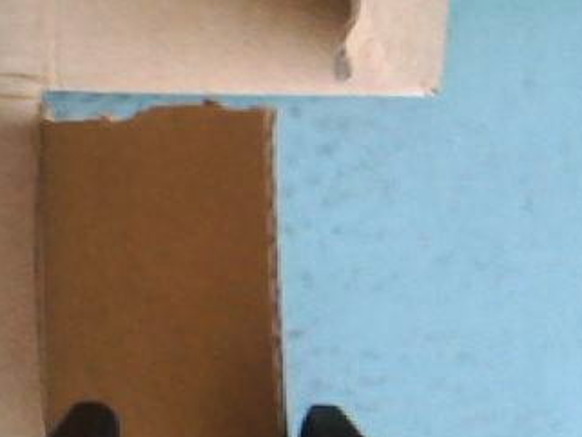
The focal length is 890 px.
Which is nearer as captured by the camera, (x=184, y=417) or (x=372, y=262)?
(x=184, y=417)

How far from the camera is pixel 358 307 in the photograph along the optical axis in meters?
0.235

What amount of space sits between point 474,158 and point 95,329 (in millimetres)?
132

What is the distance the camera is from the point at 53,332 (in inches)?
7.05

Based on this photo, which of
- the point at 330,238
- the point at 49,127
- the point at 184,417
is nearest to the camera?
the point at 184,417

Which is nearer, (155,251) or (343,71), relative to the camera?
(155,251)

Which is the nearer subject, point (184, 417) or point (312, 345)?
point (184, 417)

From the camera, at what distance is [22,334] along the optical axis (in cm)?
18.2

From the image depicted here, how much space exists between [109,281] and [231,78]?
0.237 feet

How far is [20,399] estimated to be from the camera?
183 millimetres

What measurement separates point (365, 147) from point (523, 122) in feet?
0.179

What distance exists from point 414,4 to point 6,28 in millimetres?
104

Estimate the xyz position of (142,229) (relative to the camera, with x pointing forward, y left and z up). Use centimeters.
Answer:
(13.6, 2.3, -0.2)

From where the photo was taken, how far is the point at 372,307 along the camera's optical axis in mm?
238

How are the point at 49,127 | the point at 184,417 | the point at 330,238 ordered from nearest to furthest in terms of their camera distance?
the point at 184,417, the point at 49,127, the point at 330,238

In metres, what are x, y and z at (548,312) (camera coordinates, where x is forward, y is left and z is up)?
(0.274, -0.075, -0.028)

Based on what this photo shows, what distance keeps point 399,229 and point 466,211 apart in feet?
0.076

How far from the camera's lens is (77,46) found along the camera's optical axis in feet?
0.592

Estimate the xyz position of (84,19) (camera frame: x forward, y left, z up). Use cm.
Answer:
(18.0, 4.2, 4.1)

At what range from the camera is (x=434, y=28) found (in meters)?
0.233

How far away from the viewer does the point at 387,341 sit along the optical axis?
242 mm

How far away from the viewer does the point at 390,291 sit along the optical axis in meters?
0.240

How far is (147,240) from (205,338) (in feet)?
0.066
